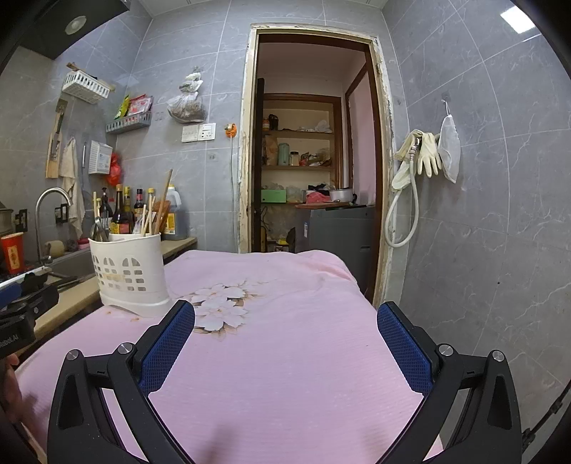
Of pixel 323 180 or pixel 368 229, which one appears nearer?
pixel 368 229

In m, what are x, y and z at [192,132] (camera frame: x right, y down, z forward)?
(-0.431, -0.500, 0.893)

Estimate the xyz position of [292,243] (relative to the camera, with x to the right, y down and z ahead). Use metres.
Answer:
(0.079, 0.046, 1.984)

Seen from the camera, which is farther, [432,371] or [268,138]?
[268,138]

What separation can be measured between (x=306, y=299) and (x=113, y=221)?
35.14 inches

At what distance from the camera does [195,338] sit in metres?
0.249

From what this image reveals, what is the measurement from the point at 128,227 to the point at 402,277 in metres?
1.358

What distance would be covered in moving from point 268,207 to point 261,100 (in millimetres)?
1114

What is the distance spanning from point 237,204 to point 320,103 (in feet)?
5.890

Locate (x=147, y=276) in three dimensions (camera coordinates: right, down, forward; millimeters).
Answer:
(-206, 57, 286)

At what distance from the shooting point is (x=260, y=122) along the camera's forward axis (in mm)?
1846

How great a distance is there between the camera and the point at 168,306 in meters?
0.313

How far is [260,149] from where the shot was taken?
6.316ft

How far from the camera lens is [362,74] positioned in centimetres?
138.7

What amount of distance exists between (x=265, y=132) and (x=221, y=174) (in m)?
1.411

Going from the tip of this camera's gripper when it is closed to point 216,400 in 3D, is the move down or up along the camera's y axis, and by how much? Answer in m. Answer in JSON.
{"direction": "down", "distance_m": 0.115}

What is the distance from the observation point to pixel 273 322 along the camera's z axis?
12.15 inches

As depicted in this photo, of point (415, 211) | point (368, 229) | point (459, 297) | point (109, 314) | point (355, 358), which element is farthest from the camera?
point (368, 229)

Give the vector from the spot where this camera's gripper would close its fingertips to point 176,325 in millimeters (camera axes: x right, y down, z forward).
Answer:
(-50, 4, -42)

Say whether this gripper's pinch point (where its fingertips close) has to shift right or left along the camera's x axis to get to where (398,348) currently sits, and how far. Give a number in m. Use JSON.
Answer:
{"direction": "right", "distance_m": 0.051}

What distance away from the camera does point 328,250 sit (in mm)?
1390

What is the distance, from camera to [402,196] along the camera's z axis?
37.53 inches

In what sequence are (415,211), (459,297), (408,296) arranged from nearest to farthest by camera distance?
(459,297) → (415,211) → (408,296)

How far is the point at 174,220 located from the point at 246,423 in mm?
887

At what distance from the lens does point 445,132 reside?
0.586m

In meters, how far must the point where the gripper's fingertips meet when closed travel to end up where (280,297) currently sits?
0.274
